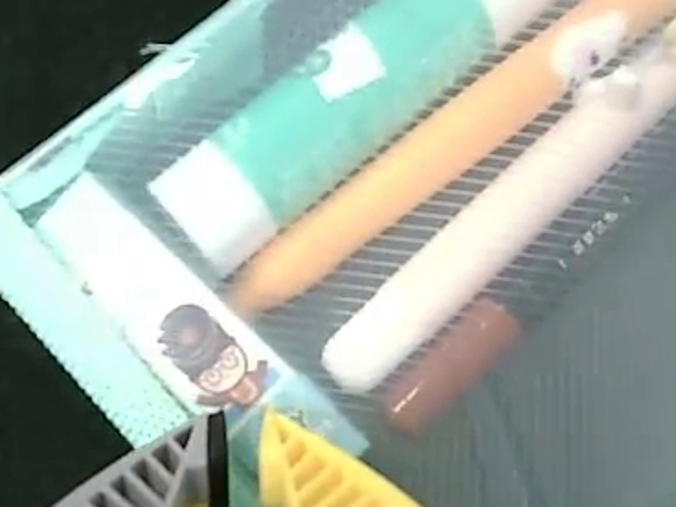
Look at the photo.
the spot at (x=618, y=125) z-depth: 15 centimeters.
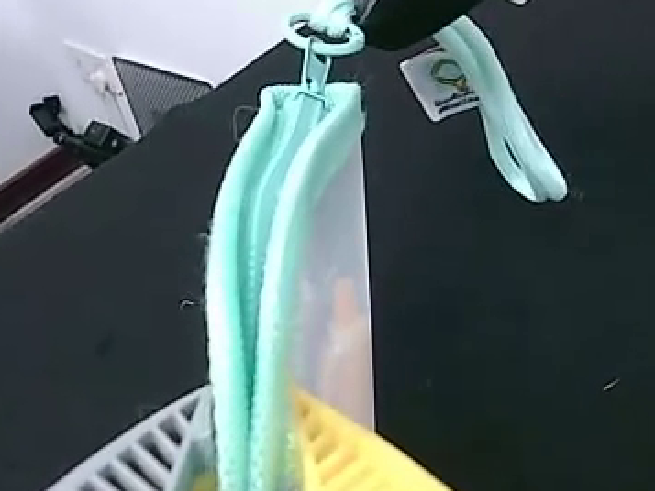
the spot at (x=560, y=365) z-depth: 38 centimeters.
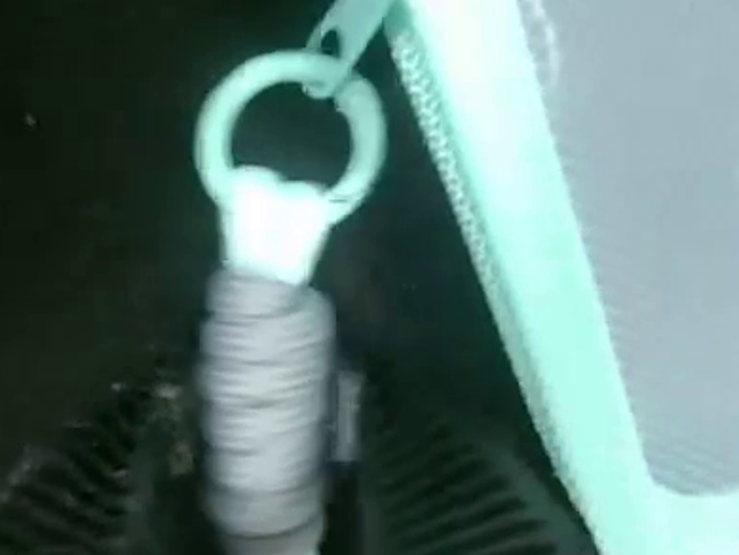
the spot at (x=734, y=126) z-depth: 12 centimeters.
